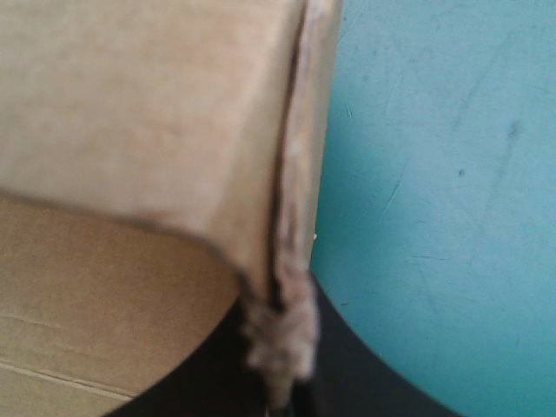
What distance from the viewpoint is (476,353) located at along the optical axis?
259 millimetres

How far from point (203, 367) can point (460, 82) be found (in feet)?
0.77

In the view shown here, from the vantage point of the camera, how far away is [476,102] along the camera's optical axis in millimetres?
252

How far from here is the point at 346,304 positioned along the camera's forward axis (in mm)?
271

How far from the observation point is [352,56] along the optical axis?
0.26 metres

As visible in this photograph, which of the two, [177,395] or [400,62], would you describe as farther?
[400,62]

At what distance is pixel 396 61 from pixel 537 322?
0.17 m

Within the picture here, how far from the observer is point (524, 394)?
25.6cm

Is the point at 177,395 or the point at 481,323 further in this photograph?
the point at 481,323

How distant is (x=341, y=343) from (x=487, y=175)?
8.14 inches

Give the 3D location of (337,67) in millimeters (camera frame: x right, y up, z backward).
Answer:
(37, 74, -264)

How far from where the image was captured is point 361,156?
0.26 m

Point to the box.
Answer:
(287, 287)

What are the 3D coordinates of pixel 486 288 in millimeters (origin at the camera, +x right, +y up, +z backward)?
(124, -60, -256)

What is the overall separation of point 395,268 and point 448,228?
1.56 inches

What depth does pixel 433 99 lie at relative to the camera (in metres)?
0.26

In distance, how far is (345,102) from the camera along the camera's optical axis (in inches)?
10.41
